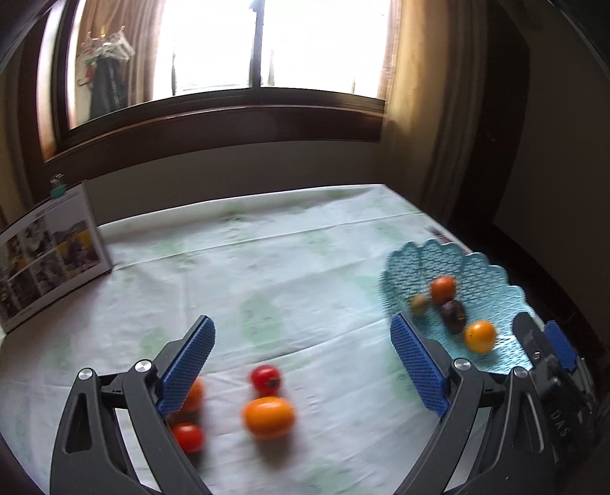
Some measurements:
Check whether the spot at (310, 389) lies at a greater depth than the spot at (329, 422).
yes
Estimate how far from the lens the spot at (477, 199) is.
1.371 m from the camera.
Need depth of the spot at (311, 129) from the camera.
The camera is 0.674 m from the spot at (311, 129).
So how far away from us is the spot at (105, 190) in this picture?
About 0.496 m.
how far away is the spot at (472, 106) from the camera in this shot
Maybe 0.625 m.
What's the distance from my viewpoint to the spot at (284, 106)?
It's about 0.604 m away.
